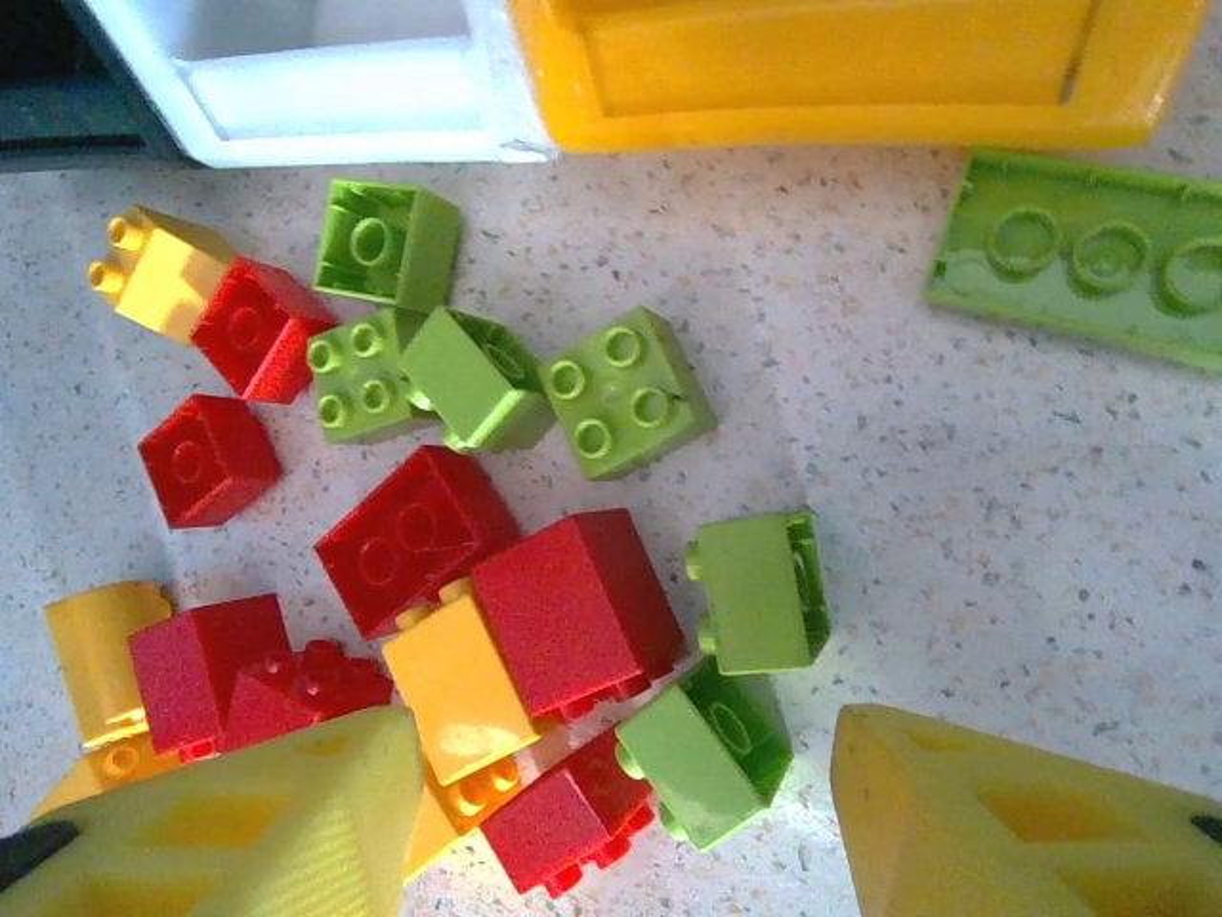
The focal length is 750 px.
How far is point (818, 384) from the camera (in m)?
0.18
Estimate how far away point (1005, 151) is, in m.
0.15
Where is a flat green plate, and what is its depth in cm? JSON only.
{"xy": [1079, 260], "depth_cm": 15.1}
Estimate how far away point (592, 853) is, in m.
0.17
